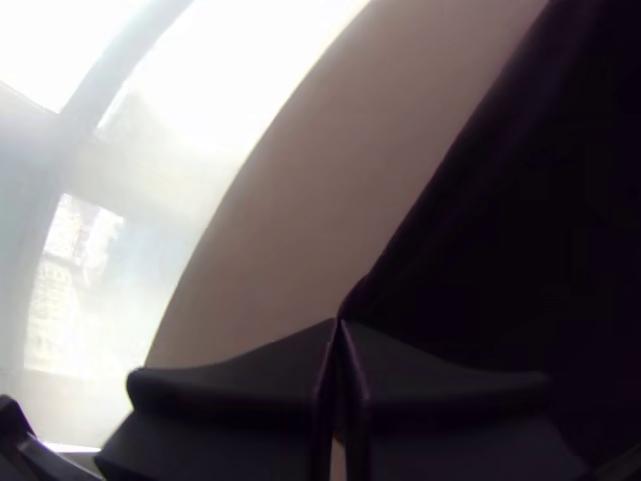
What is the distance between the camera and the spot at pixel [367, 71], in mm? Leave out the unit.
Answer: 271
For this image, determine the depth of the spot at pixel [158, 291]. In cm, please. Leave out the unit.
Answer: 43.6
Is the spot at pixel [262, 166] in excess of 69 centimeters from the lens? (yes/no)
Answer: no
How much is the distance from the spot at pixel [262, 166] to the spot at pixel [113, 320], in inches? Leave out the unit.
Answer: 13.7
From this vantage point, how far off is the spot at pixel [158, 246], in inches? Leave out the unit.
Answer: 16.3
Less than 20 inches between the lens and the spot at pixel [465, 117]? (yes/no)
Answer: yes
